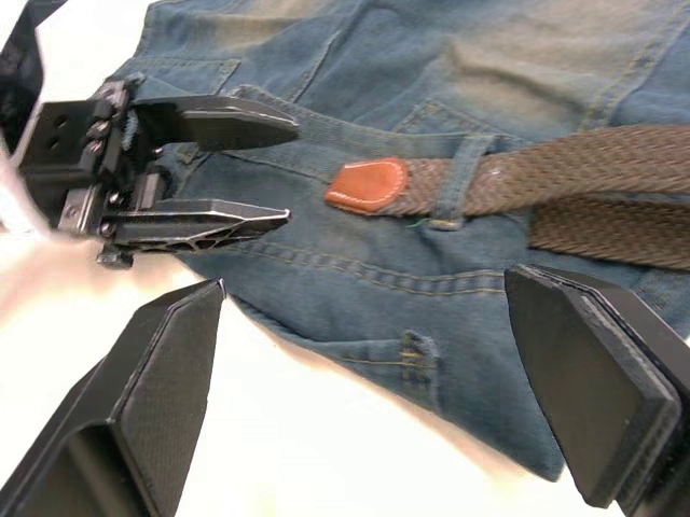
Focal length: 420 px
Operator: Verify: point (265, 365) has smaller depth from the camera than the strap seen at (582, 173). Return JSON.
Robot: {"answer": false}
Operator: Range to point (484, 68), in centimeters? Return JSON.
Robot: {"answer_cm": 24.4}
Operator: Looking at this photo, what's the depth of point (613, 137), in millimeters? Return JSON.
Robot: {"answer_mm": 159}
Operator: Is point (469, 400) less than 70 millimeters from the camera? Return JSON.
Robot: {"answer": false}
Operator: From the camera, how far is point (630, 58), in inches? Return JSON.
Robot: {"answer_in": 8.4}
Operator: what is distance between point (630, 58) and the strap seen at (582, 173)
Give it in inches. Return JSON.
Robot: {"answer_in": 4.1}
